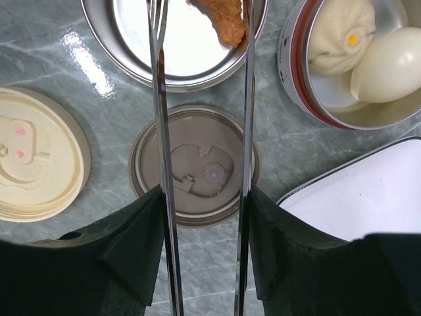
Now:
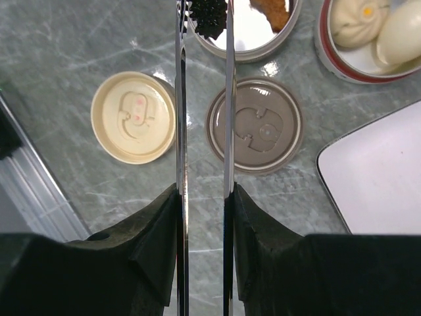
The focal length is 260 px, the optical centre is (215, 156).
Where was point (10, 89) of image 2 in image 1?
out of view
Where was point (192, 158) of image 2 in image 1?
[113, 204]
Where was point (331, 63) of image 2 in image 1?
[302, 102]
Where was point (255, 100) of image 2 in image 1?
[198, 134]
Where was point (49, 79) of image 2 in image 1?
out of view
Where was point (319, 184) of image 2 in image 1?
hidden
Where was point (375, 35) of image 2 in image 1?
[353, 66]
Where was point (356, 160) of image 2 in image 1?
[315, 205]
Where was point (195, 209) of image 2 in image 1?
hidden
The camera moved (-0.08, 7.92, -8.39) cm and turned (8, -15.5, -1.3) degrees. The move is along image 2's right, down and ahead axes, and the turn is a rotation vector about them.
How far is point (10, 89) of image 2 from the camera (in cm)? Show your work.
Same point in image 1: out of view, so can't triangulate
Estimated depth ≈ 37.6 cm
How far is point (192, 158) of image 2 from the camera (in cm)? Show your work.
Same point in image 1: (113, 204)
Lens distortion: small
Without the rotation = (113, 204) rotated by (-8, 15.5, 1.3) degrees = (185, 237)
Disparity in y = 237 − 158 = 79 px
Pixels from centre = 237 − 156 = 81 px
Depth = (focal length × move down − pixels from centre × move ahead) / disparity = (260 × 7.92 − 81 × (-8.39)) / 79 = (2059.2 − (-679.59)) / 79 = 2738.79 / 79 = 34.7 cm
